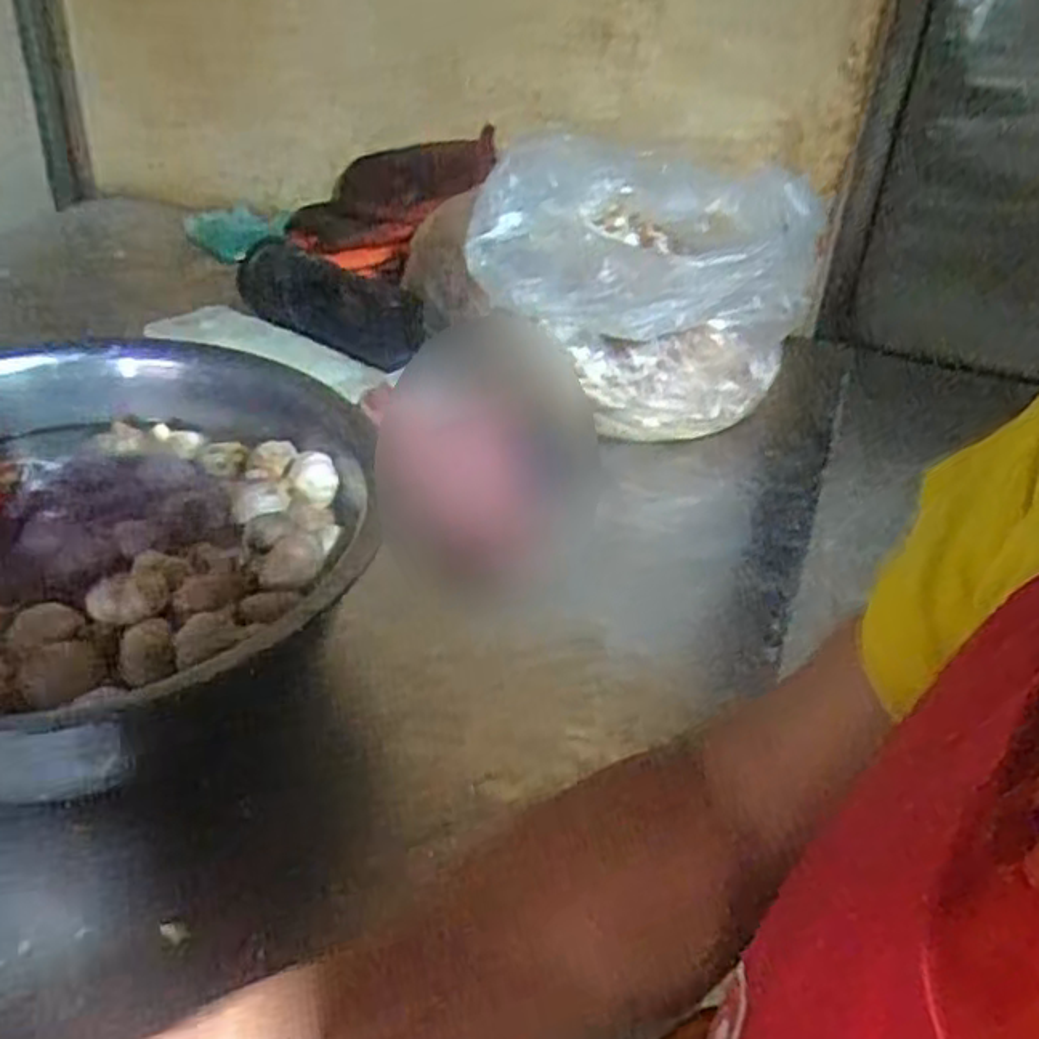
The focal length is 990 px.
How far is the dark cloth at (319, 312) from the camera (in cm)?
121.6
